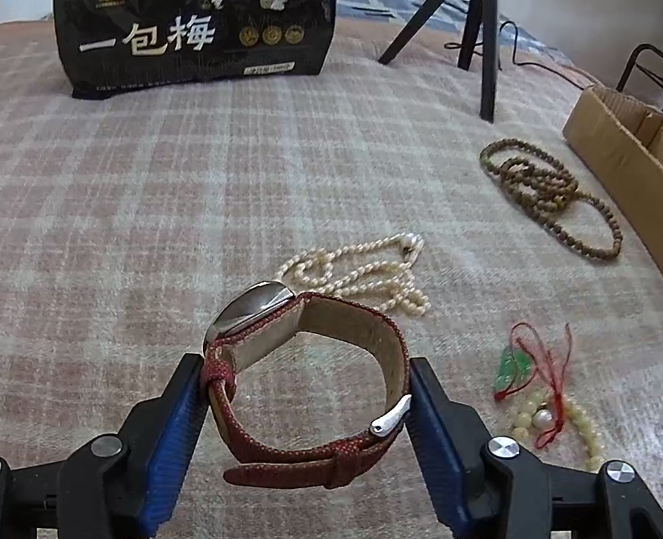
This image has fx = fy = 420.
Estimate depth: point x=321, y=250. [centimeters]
21.5 centimeters.
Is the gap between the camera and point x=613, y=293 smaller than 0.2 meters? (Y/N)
N.
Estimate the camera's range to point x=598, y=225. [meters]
0.282 meters.
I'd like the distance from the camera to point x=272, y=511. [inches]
5.3 inches.
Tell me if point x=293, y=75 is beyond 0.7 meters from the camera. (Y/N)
N.
